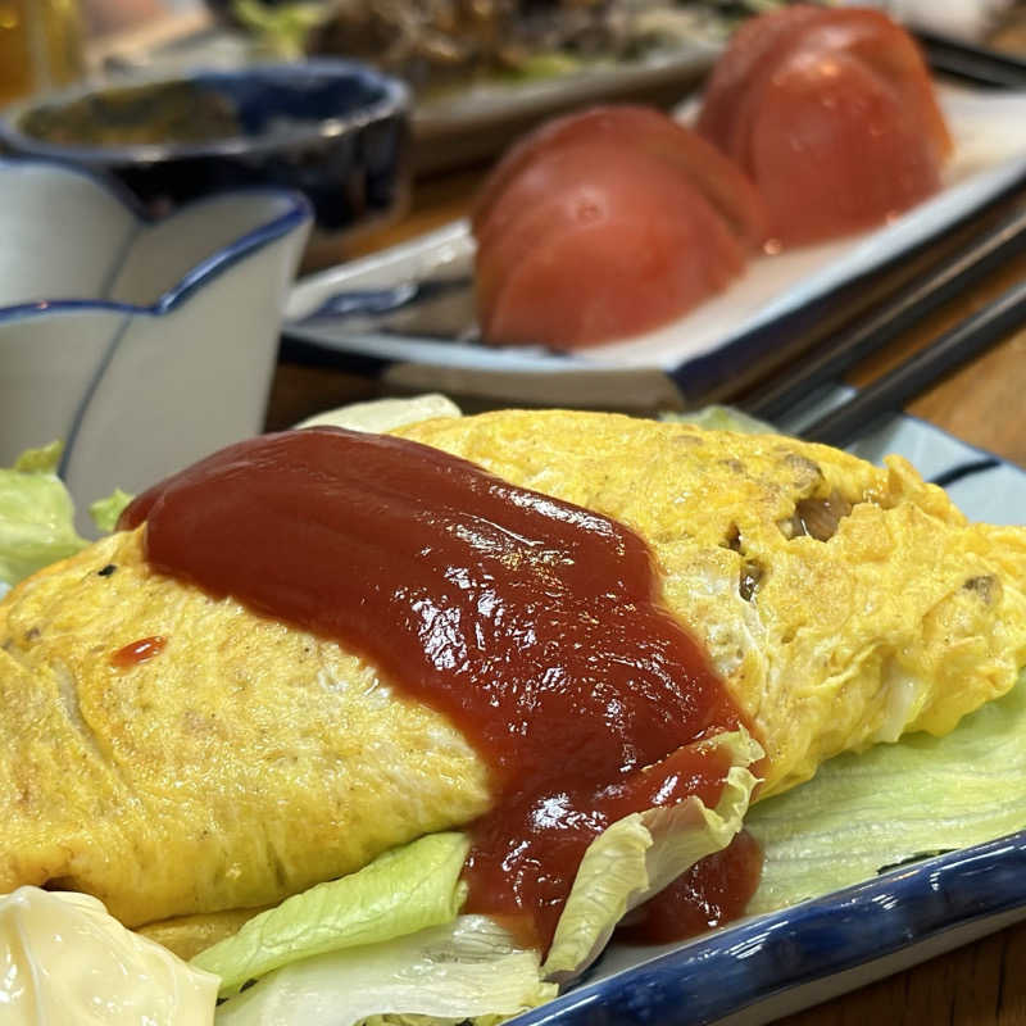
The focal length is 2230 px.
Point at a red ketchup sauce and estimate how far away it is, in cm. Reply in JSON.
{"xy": [468, 629], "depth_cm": 33.3}
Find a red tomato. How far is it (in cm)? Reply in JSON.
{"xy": [626, 136], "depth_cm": 57.7}
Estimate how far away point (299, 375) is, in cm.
54.4
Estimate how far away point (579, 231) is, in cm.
55.5
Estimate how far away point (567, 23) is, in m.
0.741
